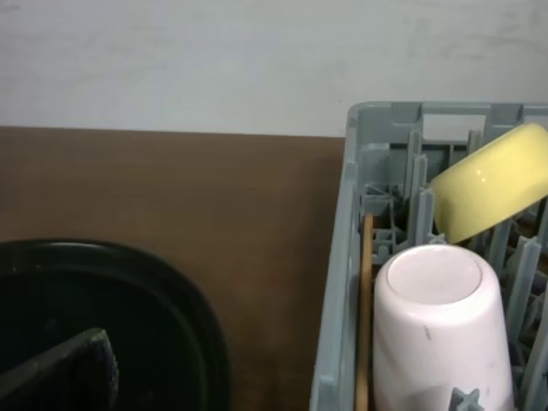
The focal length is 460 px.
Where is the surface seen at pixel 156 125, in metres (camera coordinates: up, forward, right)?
(0.118, 0.688, -0.170)

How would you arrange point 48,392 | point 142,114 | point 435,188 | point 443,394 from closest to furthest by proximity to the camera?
1. point 48,392
2. point 443,394
3. point 435,188
4. point 142,114

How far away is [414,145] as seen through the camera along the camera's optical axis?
426mm

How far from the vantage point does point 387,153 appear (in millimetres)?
447

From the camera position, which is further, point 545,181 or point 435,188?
point 435,188

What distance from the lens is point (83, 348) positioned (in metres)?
0.09

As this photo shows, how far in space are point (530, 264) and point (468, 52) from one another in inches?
14.59

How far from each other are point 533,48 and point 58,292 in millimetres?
558

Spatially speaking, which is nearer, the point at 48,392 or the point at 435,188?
the point at 48,392

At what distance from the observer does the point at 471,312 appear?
19.0cm

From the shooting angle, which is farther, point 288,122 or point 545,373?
point 288,122

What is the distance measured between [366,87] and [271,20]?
0.484 ft

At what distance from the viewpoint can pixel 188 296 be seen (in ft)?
1.13

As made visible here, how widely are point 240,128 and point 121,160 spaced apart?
16.4 cm

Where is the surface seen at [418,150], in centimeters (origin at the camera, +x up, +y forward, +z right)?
(5.3, 42.3, 13.9)

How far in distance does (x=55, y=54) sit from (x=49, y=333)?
18.07 inches

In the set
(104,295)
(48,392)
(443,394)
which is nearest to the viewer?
(48,392)

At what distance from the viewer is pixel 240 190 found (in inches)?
20.38

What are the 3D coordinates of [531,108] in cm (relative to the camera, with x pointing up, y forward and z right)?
(9.2, 40.2, 24.5)

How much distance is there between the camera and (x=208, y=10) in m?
0.58

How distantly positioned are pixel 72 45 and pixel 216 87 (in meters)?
0.21

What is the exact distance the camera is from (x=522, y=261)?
0.798 feet

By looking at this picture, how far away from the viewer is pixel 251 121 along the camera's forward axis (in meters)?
0.65
